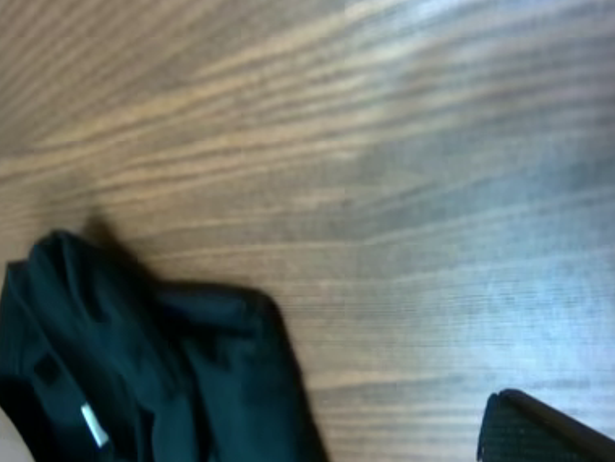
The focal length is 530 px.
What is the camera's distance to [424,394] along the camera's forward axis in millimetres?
259

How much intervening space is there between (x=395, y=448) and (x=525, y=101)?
0.187 metres

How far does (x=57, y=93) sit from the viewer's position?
277 millimetres

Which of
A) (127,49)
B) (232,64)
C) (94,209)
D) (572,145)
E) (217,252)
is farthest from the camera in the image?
(94,209)

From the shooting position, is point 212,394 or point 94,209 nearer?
point 212,394

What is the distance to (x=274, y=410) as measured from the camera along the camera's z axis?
28.1 centimetres

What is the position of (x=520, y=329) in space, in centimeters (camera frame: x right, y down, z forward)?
(8.4, 3.9, 22.3)

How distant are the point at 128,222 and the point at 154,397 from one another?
0.328ft

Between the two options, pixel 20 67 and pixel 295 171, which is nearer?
pixel 295 171

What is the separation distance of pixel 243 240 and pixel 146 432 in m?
0.131

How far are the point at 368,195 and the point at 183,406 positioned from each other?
15.4 centimetres

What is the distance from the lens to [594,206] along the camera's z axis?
0.623ft

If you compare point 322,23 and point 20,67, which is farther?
point 20,67

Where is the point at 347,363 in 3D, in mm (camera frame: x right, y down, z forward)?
(19, 67, 272)

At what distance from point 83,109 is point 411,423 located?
23.8 cm

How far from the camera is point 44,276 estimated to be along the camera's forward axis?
0.289m

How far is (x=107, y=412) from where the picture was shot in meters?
0.304

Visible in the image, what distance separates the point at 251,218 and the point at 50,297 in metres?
0.135

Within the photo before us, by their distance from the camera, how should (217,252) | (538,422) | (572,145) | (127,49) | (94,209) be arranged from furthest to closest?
(94,209) → (217,252) → (127,49) → (572,145) → (538,422)

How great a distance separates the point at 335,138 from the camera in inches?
8.61

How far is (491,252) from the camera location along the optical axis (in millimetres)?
212

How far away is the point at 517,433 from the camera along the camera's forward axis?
9.0 centimetres

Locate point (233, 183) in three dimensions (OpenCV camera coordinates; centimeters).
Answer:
(-3.6, -2.3, 25.2)
